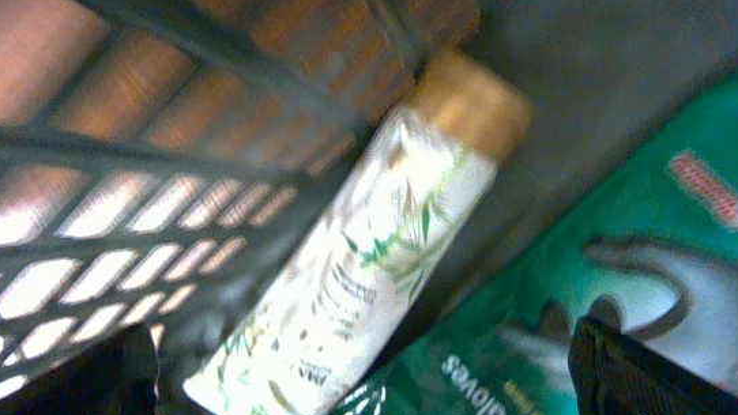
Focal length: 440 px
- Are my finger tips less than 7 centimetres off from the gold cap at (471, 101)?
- No.
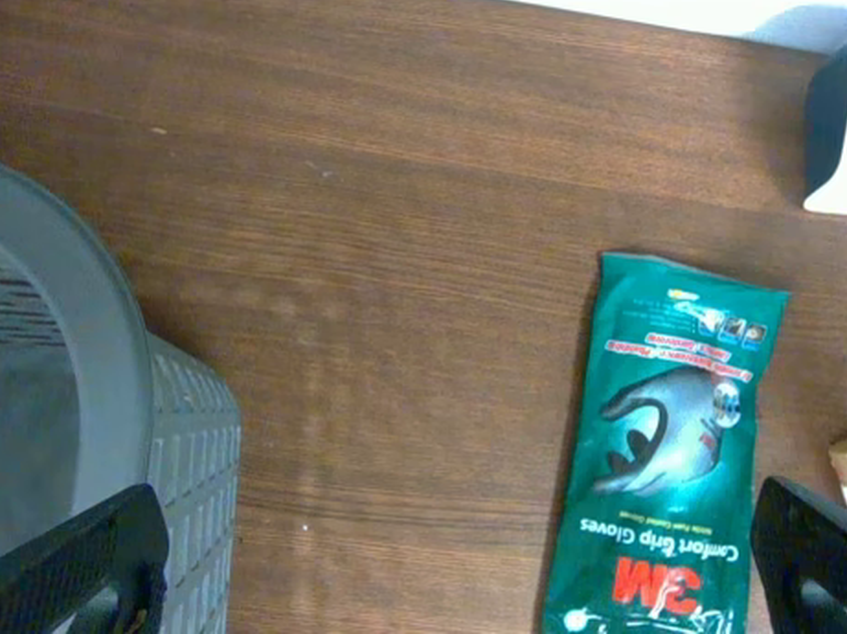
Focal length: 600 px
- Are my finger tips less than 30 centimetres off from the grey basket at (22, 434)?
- No.
